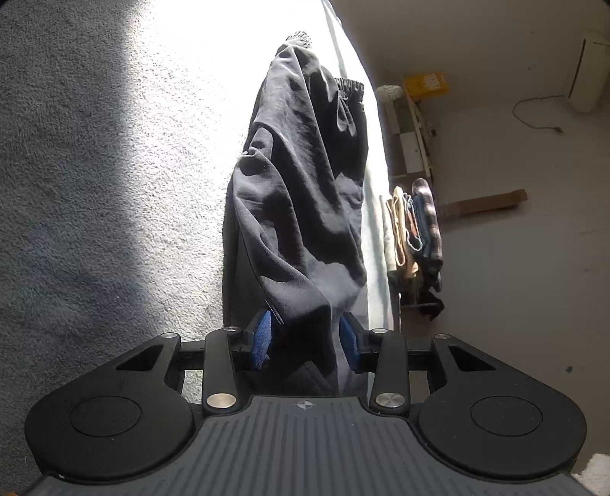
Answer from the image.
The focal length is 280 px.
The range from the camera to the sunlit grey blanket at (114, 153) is 10.9 cm.
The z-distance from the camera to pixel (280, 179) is 20.0 cm.
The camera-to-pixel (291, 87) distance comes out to 22.3 cm.
